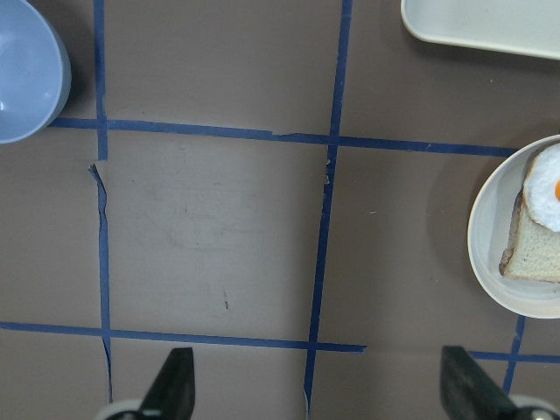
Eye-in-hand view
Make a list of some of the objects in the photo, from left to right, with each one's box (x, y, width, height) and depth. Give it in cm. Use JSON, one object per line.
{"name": "blue bowl", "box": [0, 0, 71, 144], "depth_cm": 40.4}
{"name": "white plate", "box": [402, 0, 158, 60], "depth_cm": 39.9}
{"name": "white plate", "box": [467, 135, 93, 183], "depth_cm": 43.7}
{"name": "bread slice", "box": [499, 192, 61, 91], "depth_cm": 43.2}

